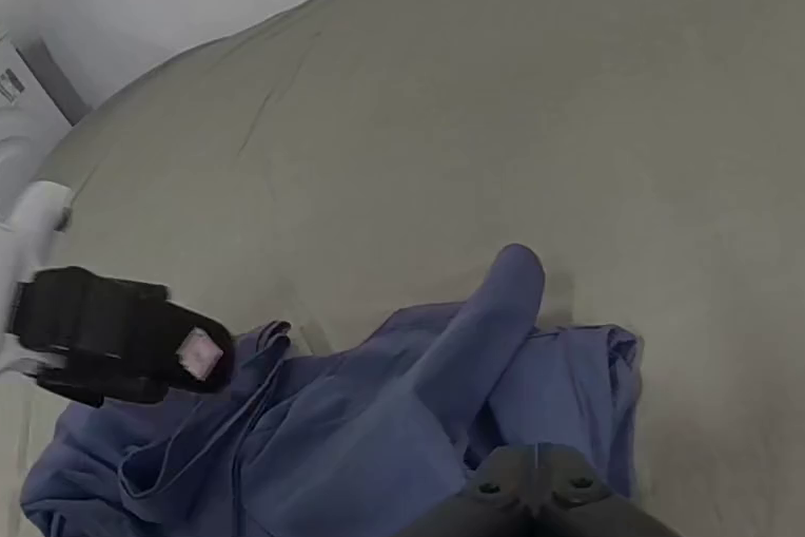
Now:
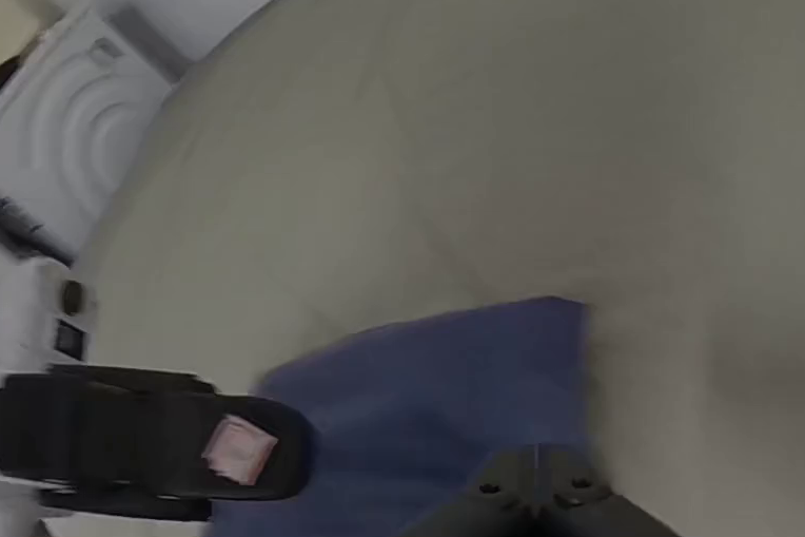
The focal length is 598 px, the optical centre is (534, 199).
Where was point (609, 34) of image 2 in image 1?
[440, 114]
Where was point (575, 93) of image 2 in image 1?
[405, 159]
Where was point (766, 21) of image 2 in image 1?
[557, 109]
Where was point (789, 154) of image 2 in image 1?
[548, 208]
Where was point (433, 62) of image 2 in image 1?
[302, 127]
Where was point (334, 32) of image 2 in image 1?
[225, 93]
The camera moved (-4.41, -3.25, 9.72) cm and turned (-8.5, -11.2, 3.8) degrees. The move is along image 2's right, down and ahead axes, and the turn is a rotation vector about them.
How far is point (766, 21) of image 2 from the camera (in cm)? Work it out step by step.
Match in image 1: (557, 109)
Lens distortion: too large to triangulate
Depth ≈ 34.7 cm
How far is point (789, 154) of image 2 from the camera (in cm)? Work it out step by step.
Match in image 1: (548, 208)
Lens distortion: too large to triangulate
Depth ≈ 27.9 cm
